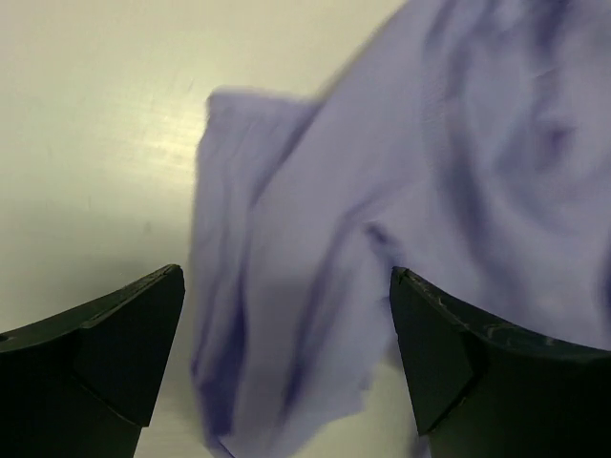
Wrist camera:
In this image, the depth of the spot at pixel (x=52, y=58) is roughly 0.178 m.
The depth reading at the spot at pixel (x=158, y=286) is 0.126 m.
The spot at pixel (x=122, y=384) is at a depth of 0.100 m.
